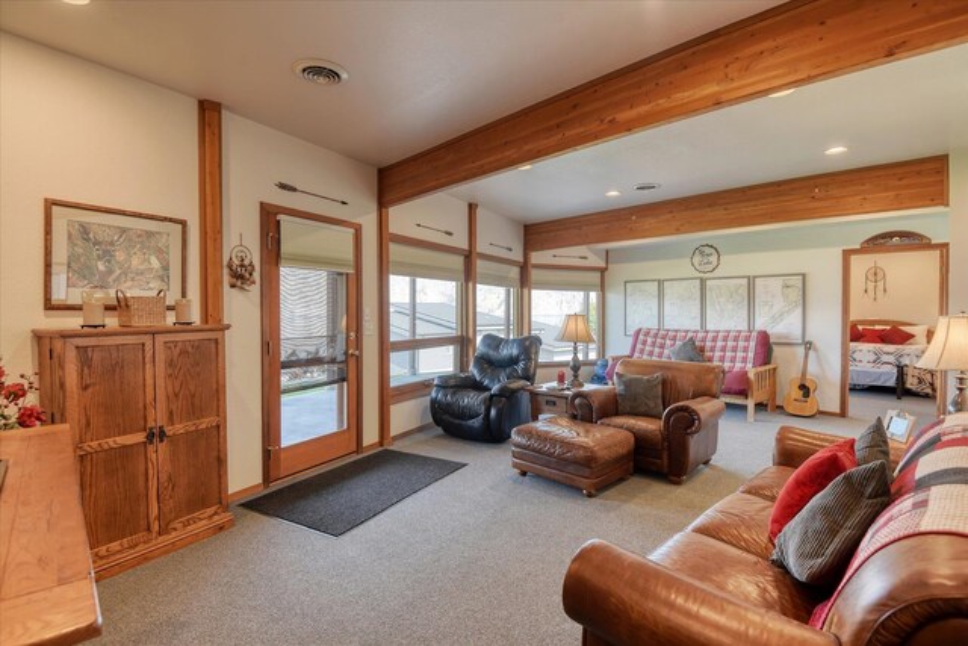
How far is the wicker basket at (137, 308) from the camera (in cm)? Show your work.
Edge pixels: (116, 308), (166, 308)
True span ≈ 26.8 cm
Span in the image = 166 − 116 = 50 px
Focal length ≈ 460 px
Distance = focal length × true span / span in the image = 460 × 26.8 / 50 = 246.6 cm
